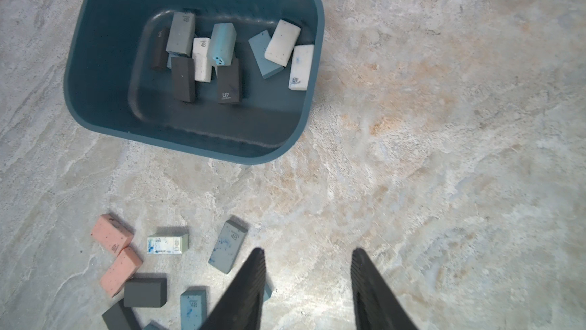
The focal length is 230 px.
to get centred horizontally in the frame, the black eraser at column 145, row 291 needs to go right.
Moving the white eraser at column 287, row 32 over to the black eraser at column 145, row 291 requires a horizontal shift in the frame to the left.
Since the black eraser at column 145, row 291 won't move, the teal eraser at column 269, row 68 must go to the left in the image to meet it.
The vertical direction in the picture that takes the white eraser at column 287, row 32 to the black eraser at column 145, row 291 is down.
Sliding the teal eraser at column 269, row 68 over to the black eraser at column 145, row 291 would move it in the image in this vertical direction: down.
